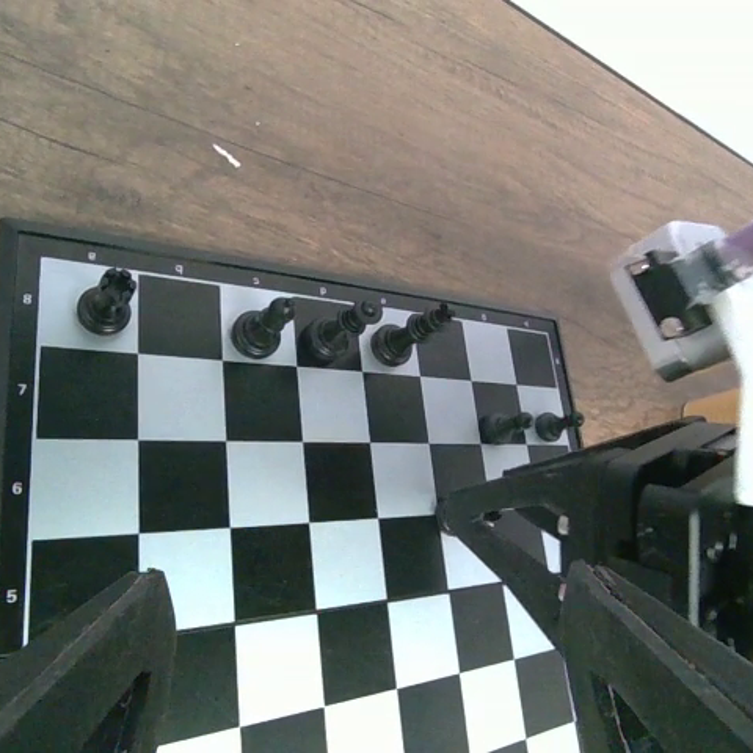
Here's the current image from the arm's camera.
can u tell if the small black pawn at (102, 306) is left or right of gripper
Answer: left
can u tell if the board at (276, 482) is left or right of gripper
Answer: left
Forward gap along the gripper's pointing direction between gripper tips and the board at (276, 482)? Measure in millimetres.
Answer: around 124 mm
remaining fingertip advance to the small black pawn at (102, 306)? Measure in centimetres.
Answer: around 12.5 cm
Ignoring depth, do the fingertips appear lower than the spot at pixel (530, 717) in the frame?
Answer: no
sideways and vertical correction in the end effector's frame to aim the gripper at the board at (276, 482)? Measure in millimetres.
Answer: left by 34 mm and down by 61 mm
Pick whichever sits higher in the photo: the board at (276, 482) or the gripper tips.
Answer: the board at (276, 482)
